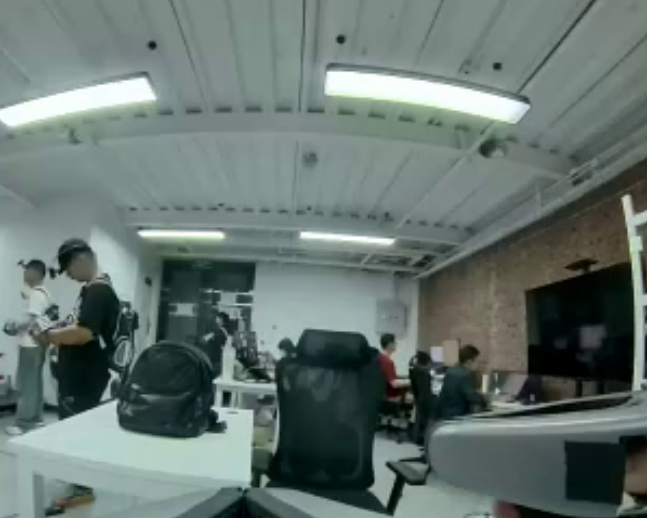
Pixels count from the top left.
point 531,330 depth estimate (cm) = 270.2
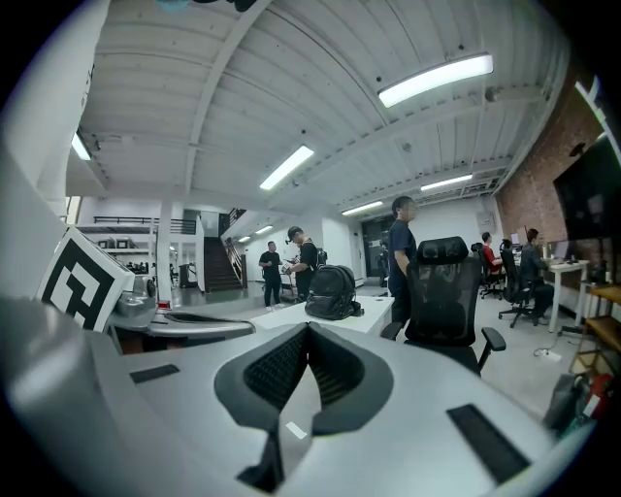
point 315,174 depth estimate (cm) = 253.2
